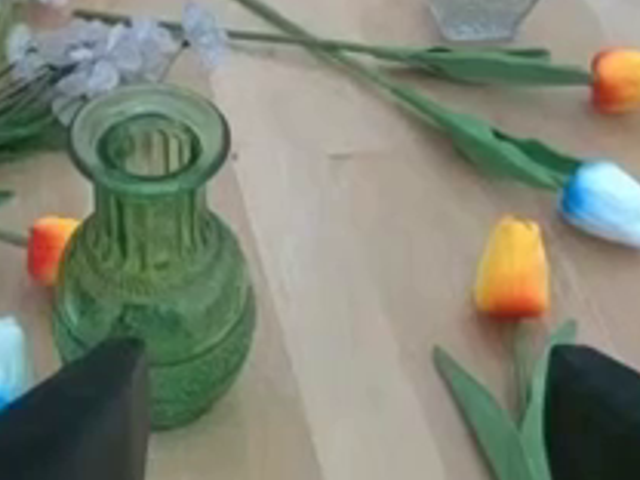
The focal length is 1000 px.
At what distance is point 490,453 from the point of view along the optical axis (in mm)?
388

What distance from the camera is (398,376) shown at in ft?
1.35

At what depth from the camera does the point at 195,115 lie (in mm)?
310

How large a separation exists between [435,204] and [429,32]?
134mm

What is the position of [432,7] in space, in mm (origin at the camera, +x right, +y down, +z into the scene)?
(63, -133, 568)

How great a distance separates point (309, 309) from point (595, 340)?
0.405 ft

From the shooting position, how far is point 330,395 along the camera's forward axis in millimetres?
402

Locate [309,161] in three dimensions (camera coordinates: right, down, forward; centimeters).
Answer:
(-0.6, -3.9, 48.9)

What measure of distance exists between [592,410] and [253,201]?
378mm

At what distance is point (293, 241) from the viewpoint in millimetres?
453

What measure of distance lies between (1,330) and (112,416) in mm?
300

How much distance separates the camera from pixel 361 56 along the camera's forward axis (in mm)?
545

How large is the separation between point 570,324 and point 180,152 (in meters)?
0.21

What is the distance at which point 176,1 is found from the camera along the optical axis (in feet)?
1.84

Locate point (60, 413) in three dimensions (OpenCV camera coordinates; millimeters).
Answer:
(-22, 14, 82)

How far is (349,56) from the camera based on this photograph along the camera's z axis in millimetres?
543

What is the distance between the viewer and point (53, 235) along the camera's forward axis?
0.40m

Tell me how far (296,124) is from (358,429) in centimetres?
17.5
